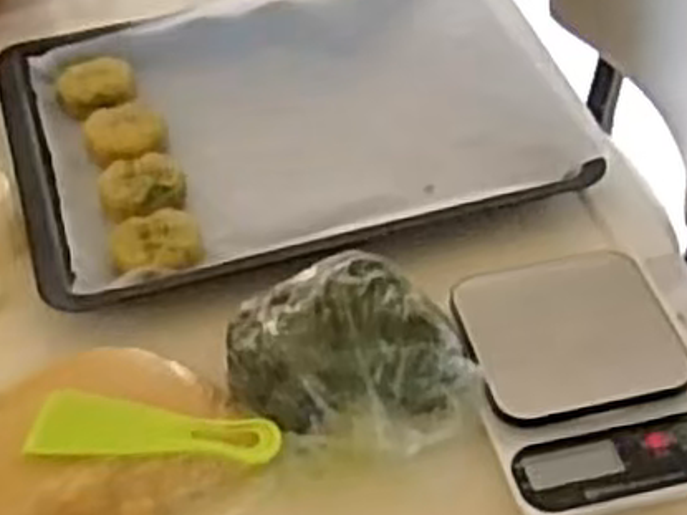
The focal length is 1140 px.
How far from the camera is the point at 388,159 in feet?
2.753

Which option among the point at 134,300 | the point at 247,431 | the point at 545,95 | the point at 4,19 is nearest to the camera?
the point at 247,431

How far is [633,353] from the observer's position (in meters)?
0.659

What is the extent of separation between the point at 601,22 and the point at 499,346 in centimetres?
72.3

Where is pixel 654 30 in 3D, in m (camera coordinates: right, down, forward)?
(0.338, -0.245, 1.248)

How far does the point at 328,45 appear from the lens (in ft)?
2.956

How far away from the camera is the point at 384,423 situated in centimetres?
63.1

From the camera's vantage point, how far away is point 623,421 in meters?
0.633

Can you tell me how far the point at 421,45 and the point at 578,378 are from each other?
337 mm

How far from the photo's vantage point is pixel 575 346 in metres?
0.669

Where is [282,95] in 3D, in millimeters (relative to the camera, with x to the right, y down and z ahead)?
(-46, -123, 883)

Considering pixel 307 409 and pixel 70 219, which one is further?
pixel 70 219

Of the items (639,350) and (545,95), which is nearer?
(639,350)

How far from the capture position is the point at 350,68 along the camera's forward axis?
887 millimetres

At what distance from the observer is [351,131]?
2.816 feet

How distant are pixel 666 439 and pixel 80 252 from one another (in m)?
0.403

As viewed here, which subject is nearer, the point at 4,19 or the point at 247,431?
the point at 247,431

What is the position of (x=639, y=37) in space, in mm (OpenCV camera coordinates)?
(327, -242, 1270)

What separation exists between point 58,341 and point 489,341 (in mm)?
285

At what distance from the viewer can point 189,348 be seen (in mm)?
764

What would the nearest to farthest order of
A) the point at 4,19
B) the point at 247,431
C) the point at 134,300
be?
the point at 247,431
the point at 134,300
the point at 4,19

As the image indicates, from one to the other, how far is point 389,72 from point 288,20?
98mm

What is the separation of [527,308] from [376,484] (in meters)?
0.144
